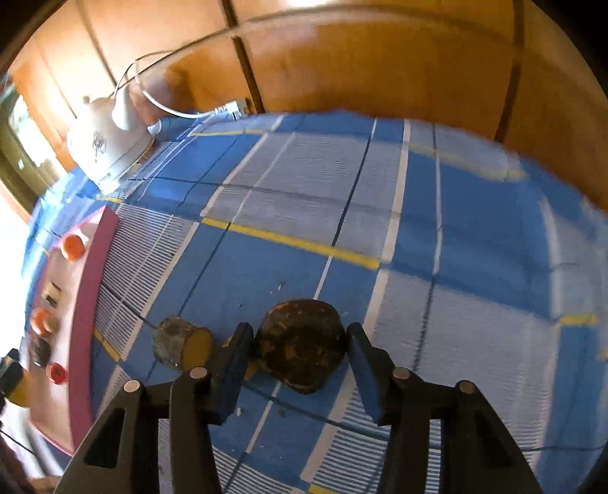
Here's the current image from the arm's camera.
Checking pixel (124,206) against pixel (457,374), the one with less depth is pixel (457,374).
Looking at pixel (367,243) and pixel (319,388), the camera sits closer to pixel (319,388).
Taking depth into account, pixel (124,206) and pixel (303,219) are 263 mm apart.
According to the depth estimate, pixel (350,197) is 194 mm from the camera.
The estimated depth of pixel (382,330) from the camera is 137 mm.
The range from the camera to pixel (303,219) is 190 mm.
